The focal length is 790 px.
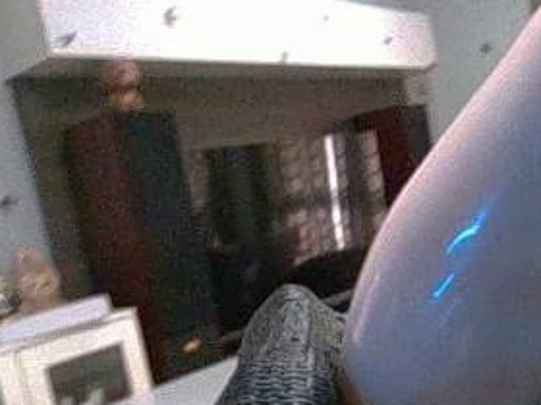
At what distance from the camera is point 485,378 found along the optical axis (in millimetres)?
67

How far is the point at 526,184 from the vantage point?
65mm

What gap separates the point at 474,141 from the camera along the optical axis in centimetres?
7.1

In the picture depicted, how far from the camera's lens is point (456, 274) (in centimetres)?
6.7

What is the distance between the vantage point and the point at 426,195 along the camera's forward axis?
0.241ft
